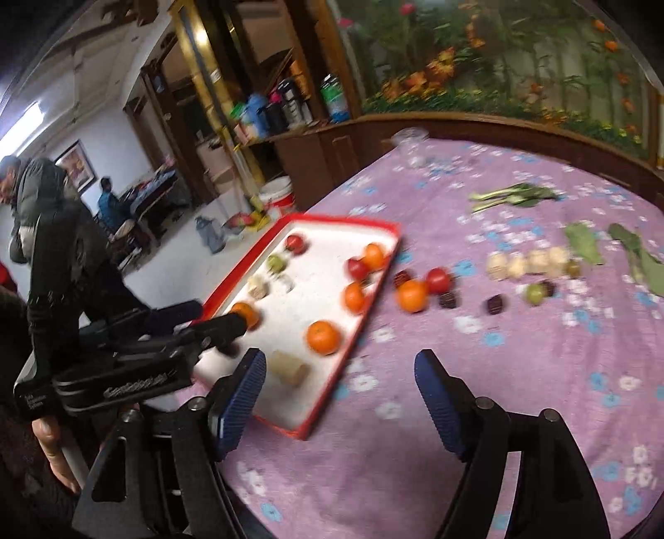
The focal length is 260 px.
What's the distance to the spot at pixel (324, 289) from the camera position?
~0.328 m

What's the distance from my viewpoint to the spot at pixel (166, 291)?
~1.964 m

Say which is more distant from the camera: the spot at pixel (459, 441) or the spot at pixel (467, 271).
The spot at pixel (467, 271)

